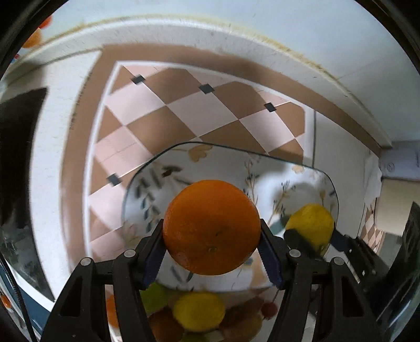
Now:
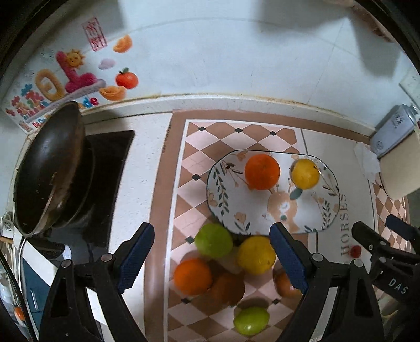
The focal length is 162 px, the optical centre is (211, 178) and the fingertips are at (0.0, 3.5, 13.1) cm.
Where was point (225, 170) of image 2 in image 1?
[161, 179]
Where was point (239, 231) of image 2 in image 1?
[177, 285]
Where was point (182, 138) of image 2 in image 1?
[100, 99]
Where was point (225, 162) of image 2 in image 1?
[162, 166]
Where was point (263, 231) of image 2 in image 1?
[213, 283]
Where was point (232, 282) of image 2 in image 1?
[170, 332]
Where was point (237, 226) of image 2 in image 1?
[175, 274]
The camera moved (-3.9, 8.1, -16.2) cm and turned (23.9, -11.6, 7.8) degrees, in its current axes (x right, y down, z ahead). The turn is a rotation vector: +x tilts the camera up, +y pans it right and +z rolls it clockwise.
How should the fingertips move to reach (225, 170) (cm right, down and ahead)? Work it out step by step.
Same point in image 1: (161, 179)
Lens distortion: small
Corrected for the turn = (161, 179) rotated by (-23.9, 11.6, -7.8) degrees = (198, 255)
Shift in y = 255 − 170 = 85 px
Pixels from centre = 255 − 178 = 77 px
Depth = (focal length × move down − pixels from centre × move ahead) / shift = (162 × 8.1 − 77 × (-16.2)) / 85 = (1312.2 − (-1247.4)) / 85 = 2559.6 / 85 = 30.1 cm
Right of the camera = (x − centre x) × depth / focal length = (225 − 211) × 30.1 / 162 = 2.6 cm
Down from the camera = (y − centre y) × depth / focal length = (170 − 178) × 30.1 / 162 = -1.5 cm
From the fingertips = (right, down, depth) − fingertips = (2.6, -1.5, 30.1) − (0.0, 3.5, 13.1) = (2.6, -5.0, 17.0) cm
Would closing now pinch that exact spot? no
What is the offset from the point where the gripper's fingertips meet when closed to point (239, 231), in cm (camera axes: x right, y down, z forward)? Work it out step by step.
Same point in image 1: (177, 285)
Lens distortion: too large to triangulate
Depth by eye ≈ 25.0 cm
Right of the camera ≈ 4.6 cm
Down from the camera ≈ 8.7 cm
From the fingertips = (right, down, depth) − fingertips = (4.6, 8.7, 25.0) − (0.0, 3.5, 13.1) = (4.6, 5.2, 11.9) cm
Would closing now pinch that exact spot? no
